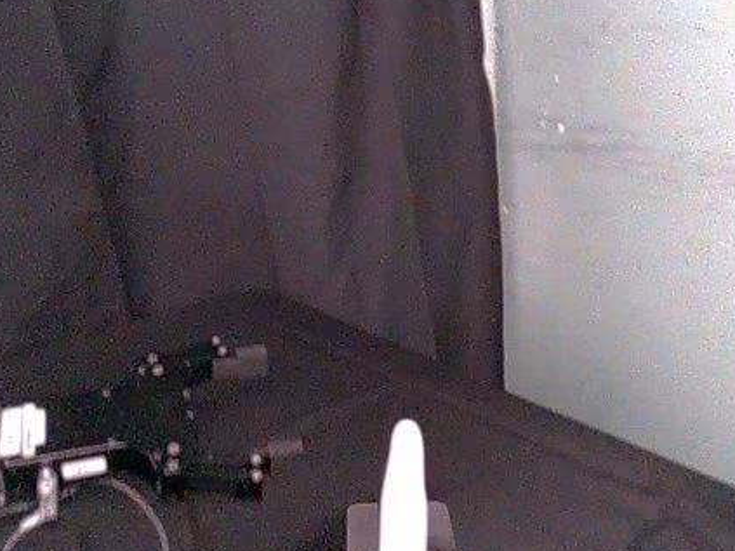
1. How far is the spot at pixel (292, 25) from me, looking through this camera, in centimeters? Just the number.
79.1
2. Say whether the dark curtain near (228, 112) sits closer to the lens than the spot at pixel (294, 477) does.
no
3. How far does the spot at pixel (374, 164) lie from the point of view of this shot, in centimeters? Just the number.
88.2
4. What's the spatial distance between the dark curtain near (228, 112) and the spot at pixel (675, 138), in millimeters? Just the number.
497
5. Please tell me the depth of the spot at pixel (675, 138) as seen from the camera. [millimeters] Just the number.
726
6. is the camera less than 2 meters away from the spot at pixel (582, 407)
yes
